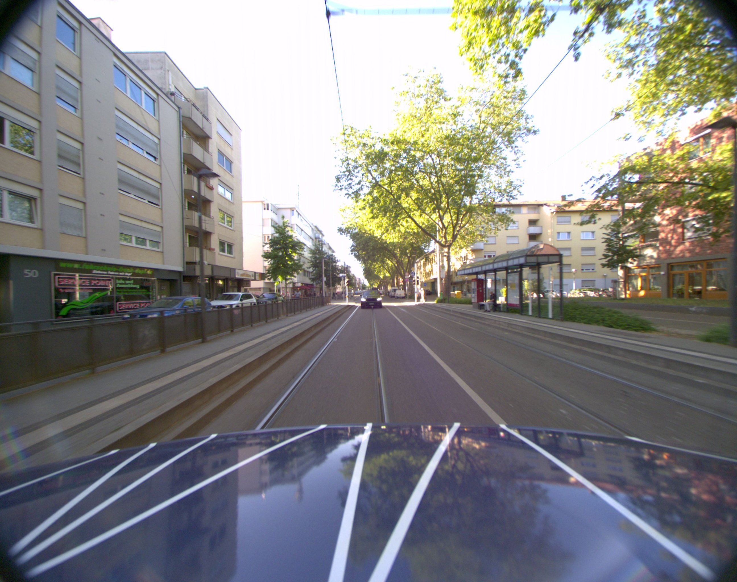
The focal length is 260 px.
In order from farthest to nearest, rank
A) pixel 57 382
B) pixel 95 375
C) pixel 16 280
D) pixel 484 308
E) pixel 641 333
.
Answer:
1. pixel 484 308
2. pixel 16 280
3. pixel 641 333
4. pixel 95 375
5. pixel 57 382

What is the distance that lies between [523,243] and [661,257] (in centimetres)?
2523

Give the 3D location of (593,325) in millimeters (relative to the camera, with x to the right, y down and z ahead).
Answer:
(7781, 1107, 9018)

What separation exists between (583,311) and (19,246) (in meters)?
22.1

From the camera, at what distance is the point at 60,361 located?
3.84 meters

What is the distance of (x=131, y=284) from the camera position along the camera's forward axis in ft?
48.3

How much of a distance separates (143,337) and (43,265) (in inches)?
426

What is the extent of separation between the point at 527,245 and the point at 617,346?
46.9 m

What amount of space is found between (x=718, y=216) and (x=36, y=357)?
26079 mm

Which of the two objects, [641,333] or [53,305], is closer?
[641,333]

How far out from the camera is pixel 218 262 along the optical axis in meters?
22.8

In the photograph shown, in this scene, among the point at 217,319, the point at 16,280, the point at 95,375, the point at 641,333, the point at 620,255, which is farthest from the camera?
the point at 620,255

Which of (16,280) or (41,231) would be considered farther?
(41,231)

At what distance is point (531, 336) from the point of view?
7961 mm

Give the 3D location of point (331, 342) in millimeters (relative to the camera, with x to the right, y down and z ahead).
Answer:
(-1299, 1642, 8708)

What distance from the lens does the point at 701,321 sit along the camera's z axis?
1096 centimetres

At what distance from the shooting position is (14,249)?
980 cm

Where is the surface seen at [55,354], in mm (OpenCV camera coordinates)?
(-4609, 884, 3796)

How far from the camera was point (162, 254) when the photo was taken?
16.8 m

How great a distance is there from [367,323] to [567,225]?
152ft

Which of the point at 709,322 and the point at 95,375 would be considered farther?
the point at 709,322

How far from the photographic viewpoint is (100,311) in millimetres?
13583

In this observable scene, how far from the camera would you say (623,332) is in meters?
8.28
